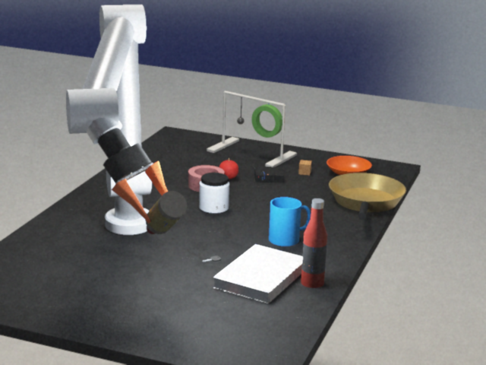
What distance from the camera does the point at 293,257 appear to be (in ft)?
8.791

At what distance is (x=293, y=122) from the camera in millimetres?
6836

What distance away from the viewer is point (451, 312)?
441.2 cm

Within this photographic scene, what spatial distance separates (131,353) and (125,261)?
1.548ft

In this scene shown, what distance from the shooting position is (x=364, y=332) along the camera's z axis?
166.36 inches

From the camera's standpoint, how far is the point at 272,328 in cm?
238.6

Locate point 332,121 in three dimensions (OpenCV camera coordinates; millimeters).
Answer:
(616, -418, 6882)

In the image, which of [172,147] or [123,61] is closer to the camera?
[123,61]

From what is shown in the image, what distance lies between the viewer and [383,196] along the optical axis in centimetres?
317.3

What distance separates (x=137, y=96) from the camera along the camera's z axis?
279.0 centimetres

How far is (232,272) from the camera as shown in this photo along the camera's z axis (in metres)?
2.584

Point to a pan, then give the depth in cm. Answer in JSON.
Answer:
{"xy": [367, 192], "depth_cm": 319.9}

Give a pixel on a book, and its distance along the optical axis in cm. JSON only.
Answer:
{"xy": [260, 274], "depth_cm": 258.1}

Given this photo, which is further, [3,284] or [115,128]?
[3,284]

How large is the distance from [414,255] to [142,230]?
2383 mm

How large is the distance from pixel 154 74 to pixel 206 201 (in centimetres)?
495.1

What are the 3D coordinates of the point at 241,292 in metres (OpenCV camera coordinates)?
(-0.005, 0.276, 2.533)

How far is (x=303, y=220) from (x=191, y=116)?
3.954m

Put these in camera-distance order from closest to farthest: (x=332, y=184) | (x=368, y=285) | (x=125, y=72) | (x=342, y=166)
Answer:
(x=125, y=72) → (x=332, y=184) → (x=342, y=166) → (x=368, y=285)
